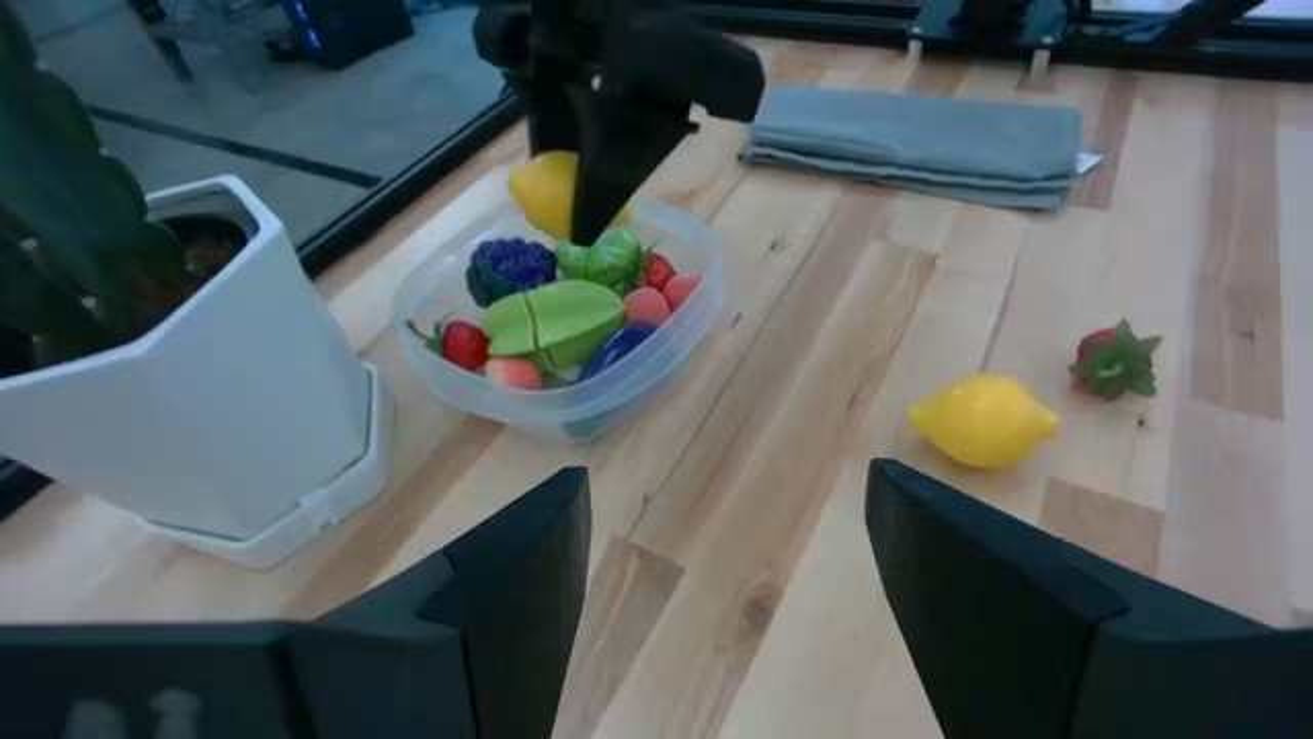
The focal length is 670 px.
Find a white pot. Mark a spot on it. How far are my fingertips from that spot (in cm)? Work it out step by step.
Where the fingertips would meet: pixel (725, 492), depth ≈ 11.0 cm
White pot: pixel (216, 423), depth ≈ 26.6 cm
Ahead = object depth − fingertip depth = 26.6 − 11.0 = 15.6 cm
Right of the fingertips ≈ -19.1 cm
Down from the fingertips ≈ 0.0 cm
Distance = √(ahead² + right² + down²) = √(15.6² + (-19.1)² + 0.0²) = 24.7 cm
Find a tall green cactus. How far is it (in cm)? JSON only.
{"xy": [97, 280], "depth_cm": 24.6}
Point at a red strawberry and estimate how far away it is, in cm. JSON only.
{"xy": [659, 269], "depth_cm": 39.7}
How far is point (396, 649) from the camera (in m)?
0.047
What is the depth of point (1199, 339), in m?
0.352
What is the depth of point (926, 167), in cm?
47.9
